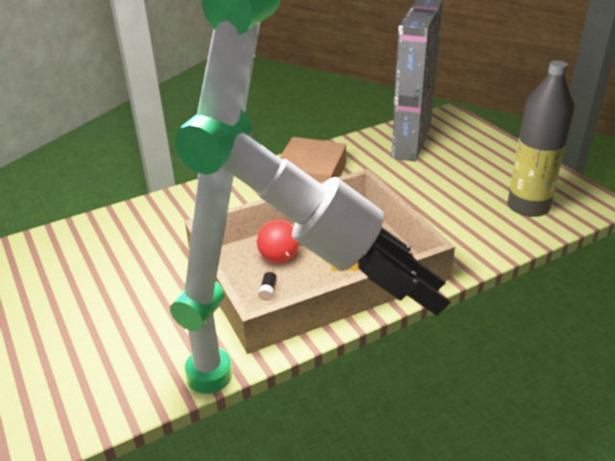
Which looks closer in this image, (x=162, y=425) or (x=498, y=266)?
(x=162, y=425)

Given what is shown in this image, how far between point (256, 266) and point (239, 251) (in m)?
0.059

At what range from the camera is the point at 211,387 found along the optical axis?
983 millimetres

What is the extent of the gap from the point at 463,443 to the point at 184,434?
0.819 meters

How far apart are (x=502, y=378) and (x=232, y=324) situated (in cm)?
127.8

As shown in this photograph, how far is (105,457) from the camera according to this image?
36.58 inches

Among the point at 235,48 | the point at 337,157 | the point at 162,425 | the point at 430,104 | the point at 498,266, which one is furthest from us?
the point at 430,104

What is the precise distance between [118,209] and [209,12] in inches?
33.74

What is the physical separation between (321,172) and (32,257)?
0.605 meters

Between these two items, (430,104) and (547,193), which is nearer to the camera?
(547,193)

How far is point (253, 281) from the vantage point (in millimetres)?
1197

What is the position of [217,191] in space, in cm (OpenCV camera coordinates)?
(-10.5, -4.5, 76.5)

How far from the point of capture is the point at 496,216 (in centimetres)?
134.8

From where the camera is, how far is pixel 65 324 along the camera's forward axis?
1.124 m

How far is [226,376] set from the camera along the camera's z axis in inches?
39.03

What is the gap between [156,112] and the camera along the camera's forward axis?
98.80 inches

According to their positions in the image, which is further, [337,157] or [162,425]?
[337,157]

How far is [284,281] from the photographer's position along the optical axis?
119.5cm

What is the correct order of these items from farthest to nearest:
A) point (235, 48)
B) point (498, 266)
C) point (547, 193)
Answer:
point (547, 193) > point (498, 266) > point (235, 48)

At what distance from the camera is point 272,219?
1307 mm

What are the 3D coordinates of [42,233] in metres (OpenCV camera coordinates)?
(-0.540, 0.007, 1.337)

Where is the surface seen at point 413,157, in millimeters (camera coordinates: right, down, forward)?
(247, -169, 1526)

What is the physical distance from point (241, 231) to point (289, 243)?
0.448 ft
